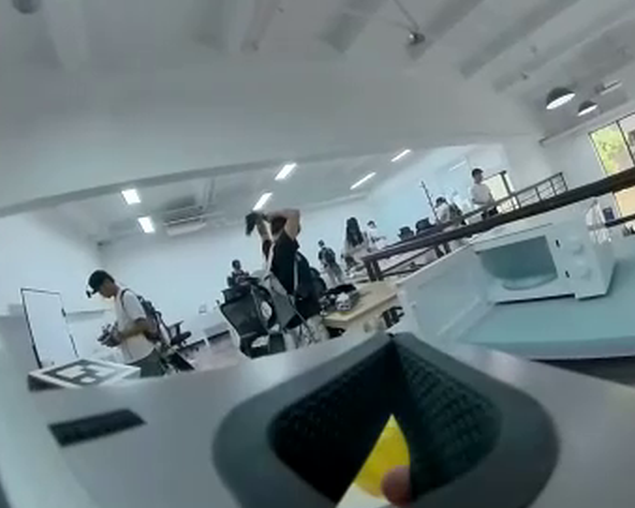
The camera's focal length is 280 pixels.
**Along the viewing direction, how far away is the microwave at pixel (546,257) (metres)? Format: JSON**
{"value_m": 0.74}

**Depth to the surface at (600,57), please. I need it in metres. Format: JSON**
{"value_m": 3.00}

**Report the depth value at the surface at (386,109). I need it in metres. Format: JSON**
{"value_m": 3.31}

